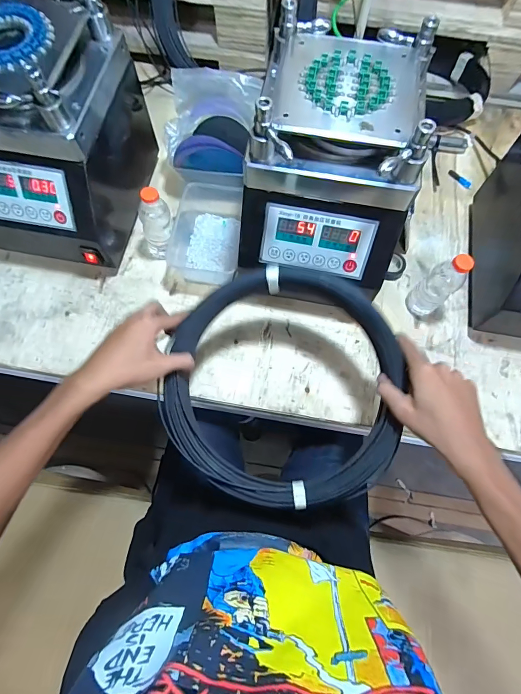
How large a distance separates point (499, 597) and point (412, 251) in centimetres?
60.0

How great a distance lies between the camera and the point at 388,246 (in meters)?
0.50

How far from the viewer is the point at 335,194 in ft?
1.53

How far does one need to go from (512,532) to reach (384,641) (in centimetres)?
15.5

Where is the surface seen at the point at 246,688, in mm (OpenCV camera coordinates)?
(-9, 227, 240)

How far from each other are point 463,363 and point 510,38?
71.2cm

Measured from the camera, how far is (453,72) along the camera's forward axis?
2.709ft

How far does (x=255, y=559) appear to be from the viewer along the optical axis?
0.38 meters

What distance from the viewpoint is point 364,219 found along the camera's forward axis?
483 mm

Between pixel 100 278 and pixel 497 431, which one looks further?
pixel 100 278

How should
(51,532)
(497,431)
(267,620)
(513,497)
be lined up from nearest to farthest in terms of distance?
(267,620) → (513,497) → (497,431) → (51,532)

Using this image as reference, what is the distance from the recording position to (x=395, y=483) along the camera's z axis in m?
1.23

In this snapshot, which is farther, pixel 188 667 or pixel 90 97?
pixel 90 97

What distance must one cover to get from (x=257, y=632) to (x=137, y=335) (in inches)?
12.17

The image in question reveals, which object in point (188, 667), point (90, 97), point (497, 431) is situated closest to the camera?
point (188, 667)

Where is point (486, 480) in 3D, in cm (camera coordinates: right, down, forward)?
(22.1, 13.0, 35.3)

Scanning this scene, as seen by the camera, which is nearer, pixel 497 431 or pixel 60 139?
pixel 60 139

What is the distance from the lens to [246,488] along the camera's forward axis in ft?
1.39

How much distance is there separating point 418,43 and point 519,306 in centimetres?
37.3

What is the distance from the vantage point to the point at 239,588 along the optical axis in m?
0.33

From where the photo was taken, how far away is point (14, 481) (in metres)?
0.34

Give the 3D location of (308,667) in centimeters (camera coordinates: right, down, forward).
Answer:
(3.5, 23.3, 26.2)

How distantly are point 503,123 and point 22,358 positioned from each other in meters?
1.05
